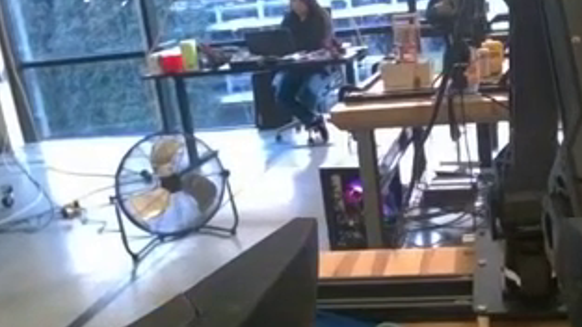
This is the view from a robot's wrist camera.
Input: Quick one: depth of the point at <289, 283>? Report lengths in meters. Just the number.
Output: 0.08
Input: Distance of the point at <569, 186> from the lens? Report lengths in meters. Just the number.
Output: 0.26
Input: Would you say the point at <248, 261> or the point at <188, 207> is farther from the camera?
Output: point at <188, 207>
